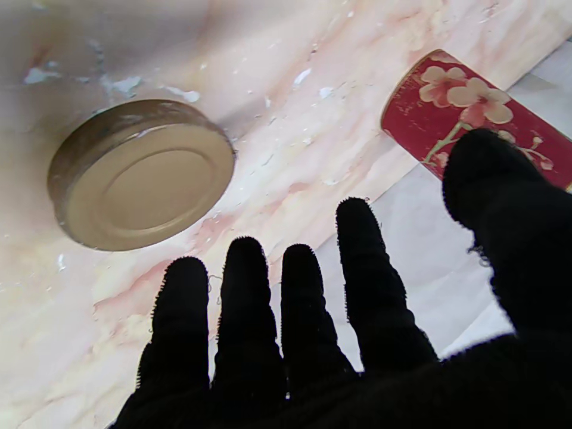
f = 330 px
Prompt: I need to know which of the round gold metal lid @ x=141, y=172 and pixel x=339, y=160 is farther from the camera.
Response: pixel x=339, y=160

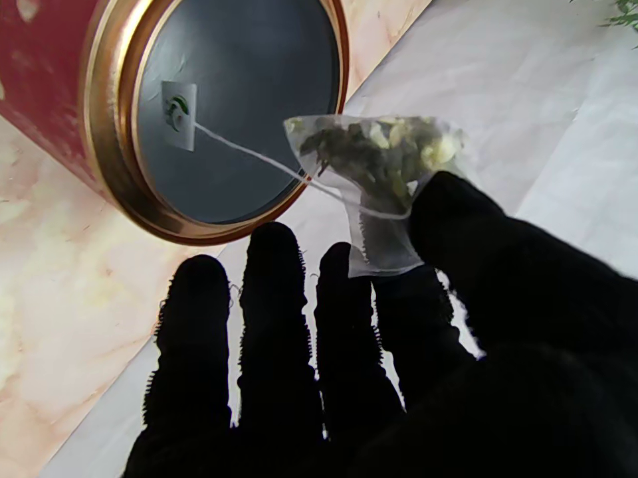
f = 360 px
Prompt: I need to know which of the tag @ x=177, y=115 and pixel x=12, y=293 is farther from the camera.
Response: pixel x=12, y=293

